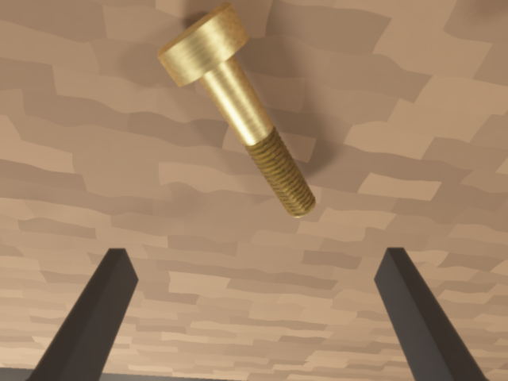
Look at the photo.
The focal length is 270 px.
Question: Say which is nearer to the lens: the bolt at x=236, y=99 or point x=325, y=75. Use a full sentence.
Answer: The nearer to the camera, of the bolt at x=236, y=99 and point x=325, y=75, is the bolt at x=236, y=99.

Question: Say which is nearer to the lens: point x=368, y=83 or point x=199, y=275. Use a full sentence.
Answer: The nearer to the camera, of point x=368, y=83 and point x=199, y=275, is point x=368, y=83.

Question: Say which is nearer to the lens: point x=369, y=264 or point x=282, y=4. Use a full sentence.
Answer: The nearer to the camera, of point x=369, y=264 and point x=282, y=4, is point x=282, y=4.

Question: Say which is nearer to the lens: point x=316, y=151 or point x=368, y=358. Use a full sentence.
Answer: The nearer to the camera, of point x=316, y=151 and point x=368, y=358, is point x=316, y=151.

